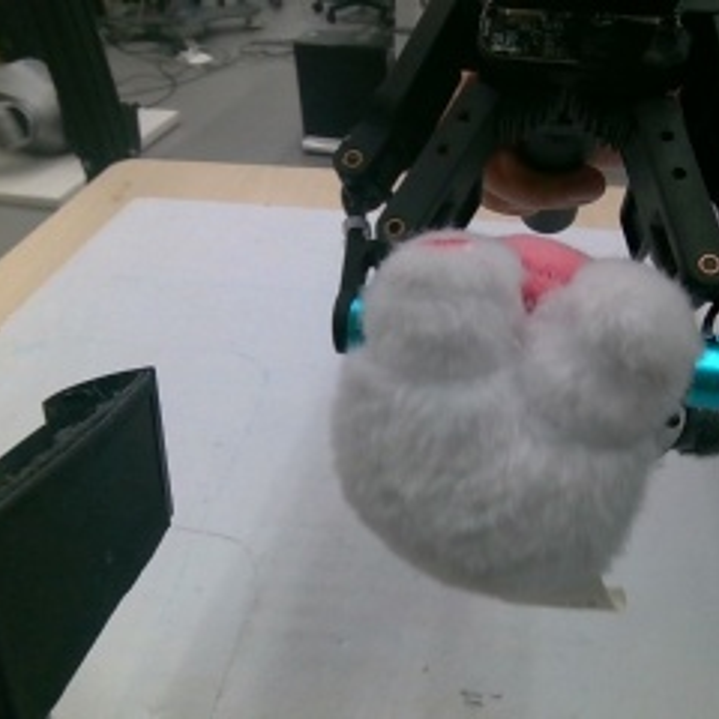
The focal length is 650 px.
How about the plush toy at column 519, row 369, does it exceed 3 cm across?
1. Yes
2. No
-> 1
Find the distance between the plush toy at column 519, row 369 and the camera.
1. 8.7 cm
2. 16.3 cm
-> 1
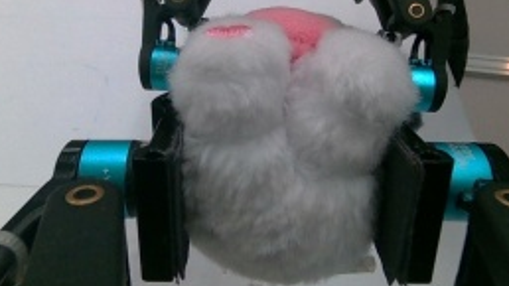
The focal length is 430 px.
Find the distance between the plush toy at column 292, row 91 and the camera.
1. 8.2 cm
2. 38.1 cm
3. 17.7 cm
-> 1
